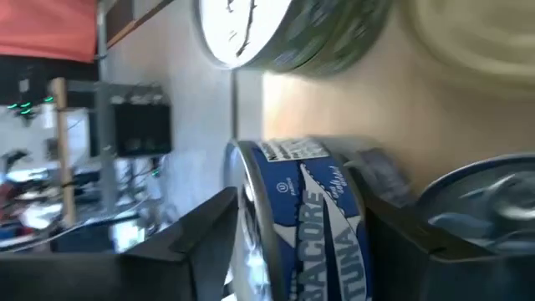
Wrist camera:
What's the remaining forward stroke to the green-labelled tin @ (262,33), in cm? 1.8
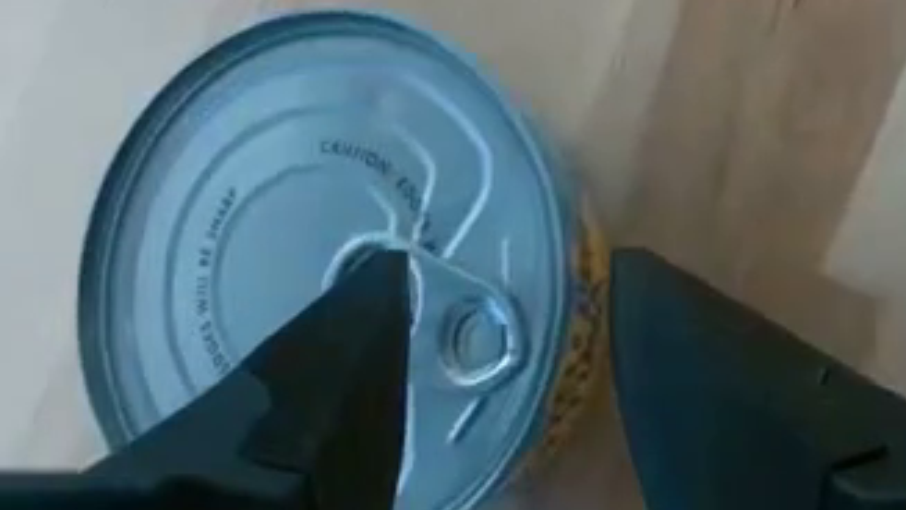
What's the remaining forward stroke to the silver-lidded tin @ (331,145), in cm? 3.6
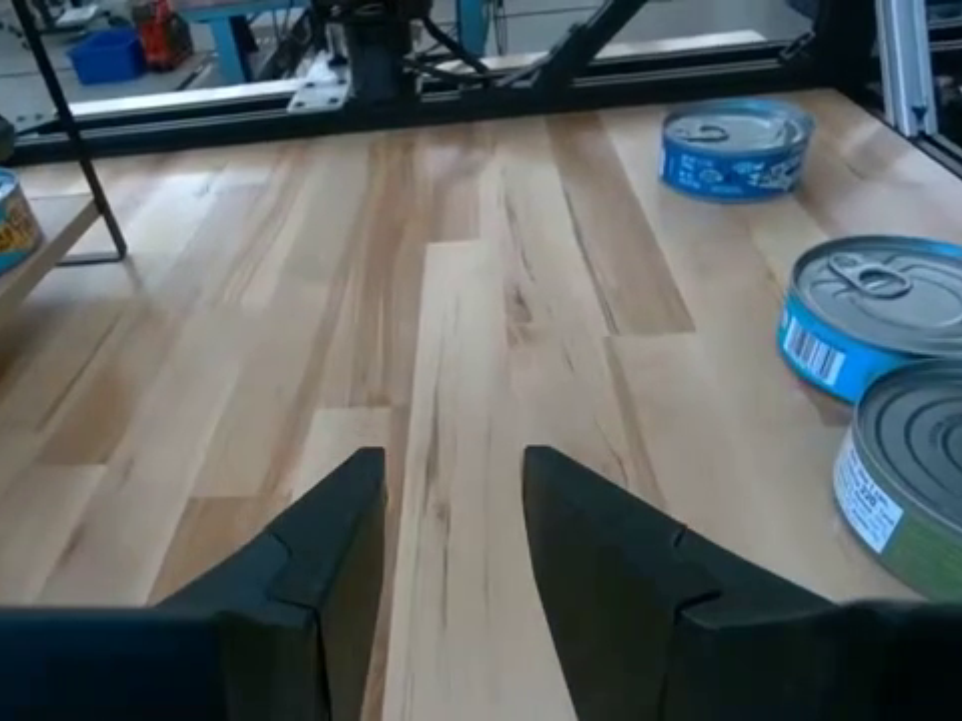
What's the remaining forward stroke to the blue albacore tuna tin @ (734,141), in cm? 31.3
